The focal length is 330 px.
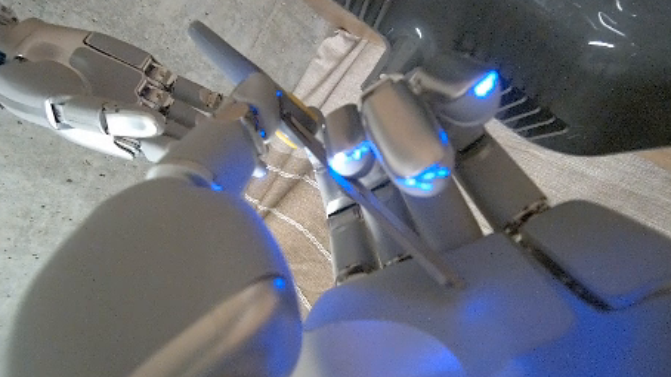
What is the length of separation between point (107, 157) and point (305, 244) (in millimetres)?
463

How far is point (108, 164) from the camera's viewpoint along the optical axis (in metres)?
0.77

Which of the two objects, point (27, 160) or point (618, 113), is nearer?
point (618, 113)

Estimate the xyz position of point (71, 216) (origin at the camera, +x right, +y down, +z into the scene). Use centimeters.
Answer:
(-57.9, 5.5, 78.9)

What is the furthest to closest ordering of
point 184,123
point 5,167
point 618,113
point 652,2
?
point 5,167
point 184,123
point 618,113
point 652,2

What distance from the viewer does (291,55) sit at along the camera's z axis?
0.84 m

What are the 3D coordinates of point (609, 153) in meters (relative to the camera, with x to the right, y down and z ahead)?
(0.180, -0.021, 0.199)

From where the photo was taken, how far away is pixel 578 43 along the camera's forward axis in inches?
8.41

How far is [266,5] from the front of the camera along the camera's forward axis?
2.497 ft

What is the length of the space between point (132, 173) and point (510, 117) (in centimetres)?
83.2

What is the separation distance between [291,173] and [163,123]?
2.158 ft

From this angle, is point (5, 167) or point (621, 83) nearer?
point (621, 83)

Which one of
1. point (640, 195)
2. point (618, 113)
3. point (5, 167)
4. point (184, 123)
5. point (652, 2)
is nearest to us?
point (652, 2)

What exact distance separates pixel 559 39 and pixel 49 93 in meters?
0.34

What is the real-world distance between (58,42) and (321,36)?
2.185 ft

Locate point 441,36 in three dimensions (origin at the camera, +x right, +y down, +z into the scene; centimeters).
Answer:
(7.6, -10.1, 22.5)

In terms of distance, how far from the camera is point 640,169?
0.38 m

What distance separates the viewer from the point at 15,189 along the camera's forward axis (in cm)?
71.0

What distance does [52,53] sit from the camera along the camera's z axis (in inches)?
10.65

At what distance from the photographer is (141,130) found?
0.22m

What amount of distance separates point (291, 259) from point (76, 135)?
59.9 centimetres

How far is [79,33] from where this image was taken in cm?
28.6
